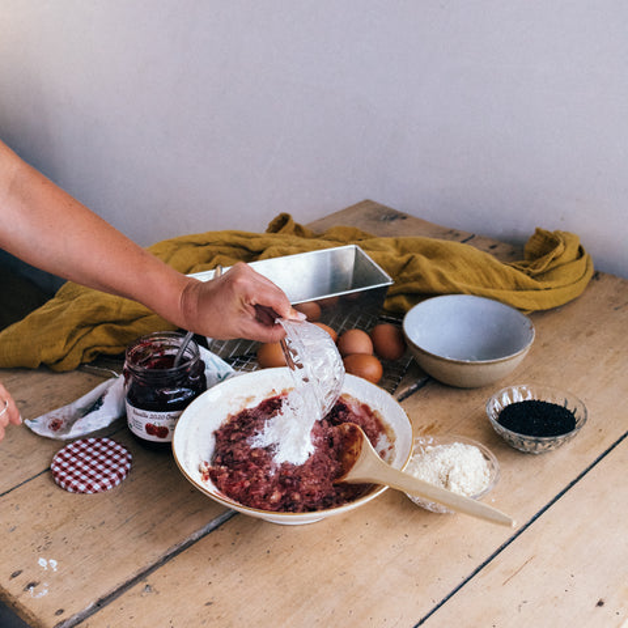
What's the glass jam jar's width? I'd put it at 8.0cm.
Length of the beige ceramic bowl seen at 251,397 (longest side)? 24.6cm end to end.
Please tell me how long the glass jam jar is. Somewhere around 12.2cm.
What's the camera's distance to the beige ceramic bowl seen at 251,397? I'd say 120.0cm.
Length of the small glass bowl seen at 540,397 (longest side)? I'd guess 10.9cm.
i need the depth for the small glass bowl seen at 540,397 I'd estimate 125.3cm.
